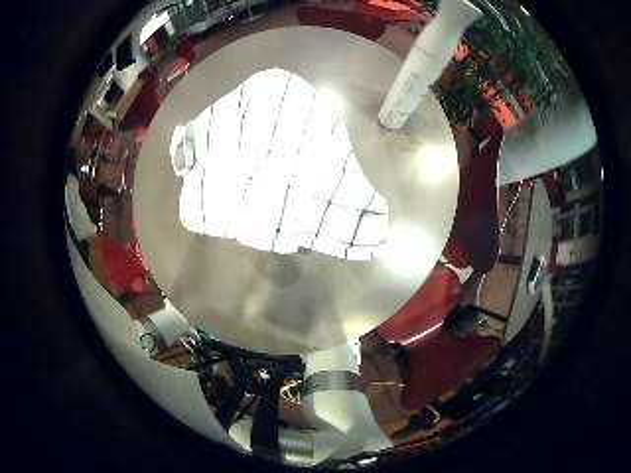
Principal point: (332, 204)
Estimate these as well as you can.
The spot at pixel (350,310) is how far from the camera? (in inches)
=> 8.2
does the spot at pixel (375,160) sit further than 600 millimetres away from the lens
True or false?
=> False
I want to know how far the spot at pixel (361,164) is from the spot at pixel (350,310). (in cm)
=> 24.9
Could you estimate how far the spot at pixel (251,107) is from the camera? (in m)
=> 0.211
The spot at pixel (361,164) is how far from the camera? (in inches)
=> 9.8
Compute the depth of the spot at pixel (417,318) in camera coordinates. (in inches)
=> 21.2
